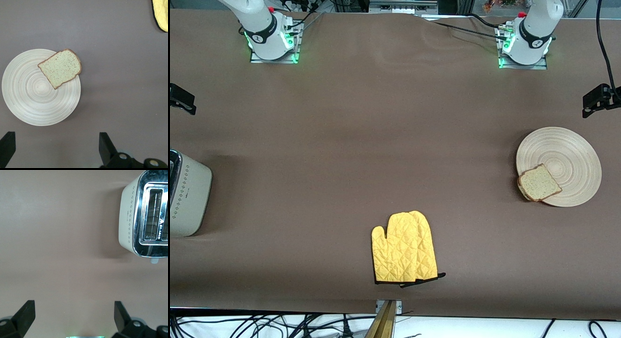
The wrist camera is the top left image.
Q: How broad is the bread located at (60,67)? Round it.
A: 14cm
